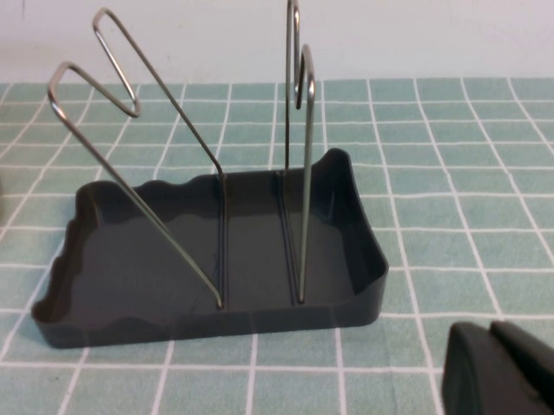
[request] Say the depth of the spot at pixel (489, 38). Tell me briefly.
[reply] Close to 53.3 cm.
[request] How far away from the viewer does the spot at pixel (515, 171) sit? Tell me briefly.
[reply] About 43.4 cm.
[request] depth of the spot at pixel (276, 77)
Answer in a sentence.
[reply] Its depth is about 56.6 cm.
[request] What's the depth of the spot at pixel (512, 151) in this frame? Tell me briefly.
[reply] Approximately 45.5 cm.
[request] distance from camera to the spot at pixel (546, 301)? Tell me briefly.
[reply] About 32.9 cm.
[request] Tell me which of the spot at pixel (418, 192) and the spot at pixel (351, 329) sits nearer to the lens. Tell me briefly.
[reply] Going with the spot at pixel (351, 329).
